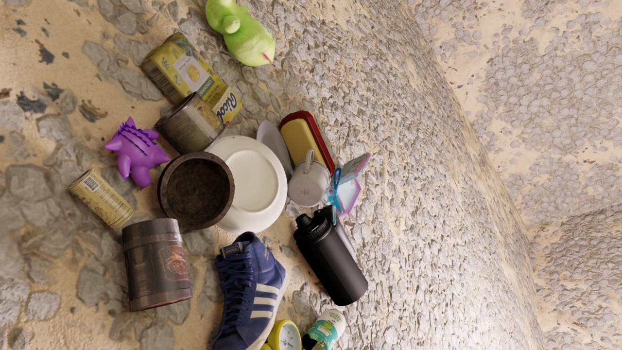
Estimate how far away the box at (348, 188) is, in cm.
110.2
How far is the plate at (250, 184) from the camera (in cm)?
79.2
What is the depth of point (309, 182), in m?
0.92
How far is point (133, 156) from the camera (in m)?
0.63
